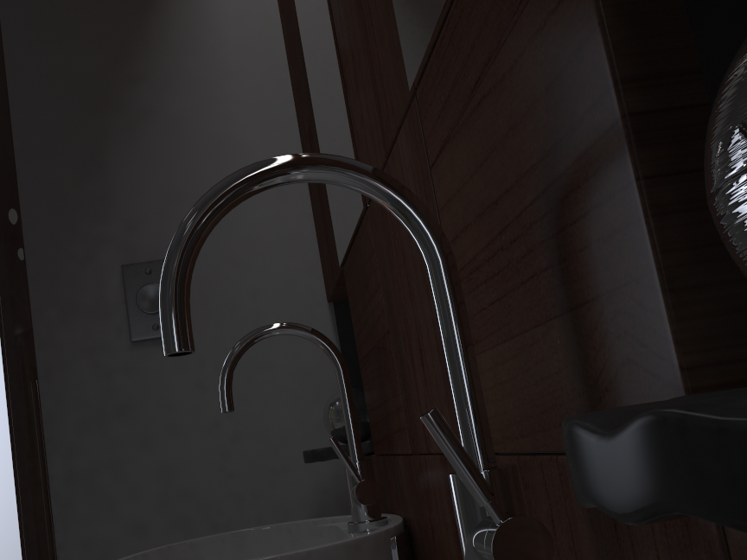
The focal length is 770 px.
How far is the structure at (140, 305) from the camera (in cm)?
157.7
